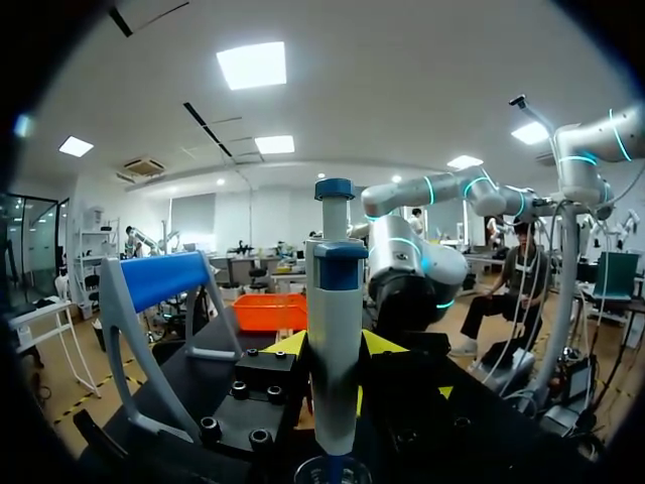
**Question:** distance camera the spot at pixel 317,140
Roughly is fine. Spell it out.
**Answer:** three hundred six centimetres

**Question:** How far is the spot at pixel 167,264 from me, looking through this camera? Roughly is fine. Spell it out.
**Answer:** twenty-seven centimetres

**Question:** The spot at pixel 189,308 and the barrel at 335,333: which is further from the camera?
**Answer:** the spot at pixel 189,308

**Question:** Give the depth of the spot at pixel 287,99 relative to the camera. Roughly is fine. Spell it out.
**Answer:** one hundred ninety centimetres

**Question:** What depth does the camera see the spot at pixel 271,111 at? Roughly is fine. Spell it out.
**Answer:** two hundred ten centimetres

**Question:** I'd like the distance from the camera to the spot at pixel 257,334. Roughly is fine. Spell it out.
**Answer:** sixty-one centimetres

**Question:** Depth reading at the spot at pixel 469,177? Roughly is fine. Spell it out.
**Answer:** sixty-two centimetres

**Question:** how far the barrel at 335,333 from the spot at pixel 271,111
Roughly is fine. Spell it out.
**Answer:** two hundred seventy-seven centimetres

